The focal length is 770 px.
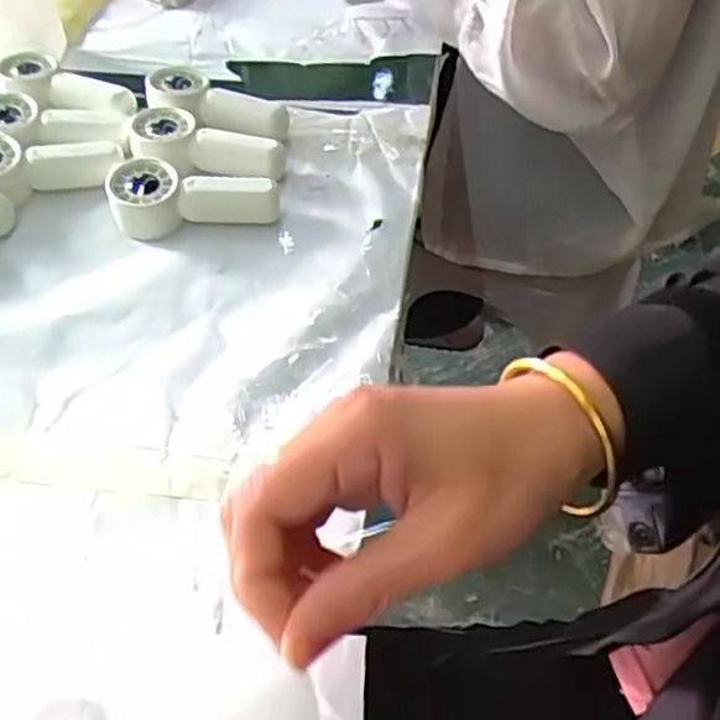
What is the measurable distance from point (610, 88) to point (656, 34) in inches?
2.33

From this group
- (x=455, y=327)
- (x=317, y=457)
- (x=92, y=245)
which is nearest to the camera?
(x=317, y=457)

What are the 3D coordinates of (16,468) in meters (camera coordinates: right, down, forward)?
(-0.180, 0.057, 0.403)

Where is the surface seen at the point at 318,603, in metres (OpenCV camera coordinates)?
(-0.013, 0.076, 0.240)

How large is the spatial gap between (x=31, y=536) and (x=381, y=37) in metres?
0.522

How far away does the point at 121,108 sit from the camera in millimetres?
578

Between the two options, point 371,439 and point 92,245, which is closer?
point 371,439

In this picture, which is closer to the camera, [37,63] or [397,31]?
[37,63]

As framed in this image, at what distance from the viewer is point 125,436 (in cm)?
41.7

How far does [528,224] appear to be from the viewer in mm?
788

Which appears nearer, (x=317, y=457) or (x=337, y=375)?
(x=317, y=457)

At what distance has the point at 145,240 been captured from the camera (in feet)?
1.698

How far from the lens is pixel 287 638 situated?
235 millimetres

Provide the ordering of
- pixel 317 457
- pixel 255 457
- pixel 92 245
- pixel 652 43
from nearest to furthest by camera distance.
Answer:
pixel 317 457 < pixel 255 457 < pixel 92 245 < pixel 652 43

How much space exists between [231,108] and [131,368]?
0.768 ft

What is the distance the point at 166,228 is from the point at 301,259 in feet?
0.315

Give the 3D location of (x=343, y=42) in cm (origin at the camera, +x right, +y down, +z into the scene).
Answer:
(-1.5, -28.2, 68.4)

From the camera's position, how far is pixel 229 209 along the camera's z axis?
52.1 cm

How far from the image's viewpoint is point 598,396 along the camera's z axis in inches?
10.78

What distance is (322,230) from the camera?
20.57 inches

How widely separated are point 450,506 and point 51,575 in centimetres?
22.1

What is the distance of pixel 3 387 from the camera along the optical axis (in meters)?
0.431

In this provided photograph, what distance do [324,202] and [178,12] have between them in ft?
1.013
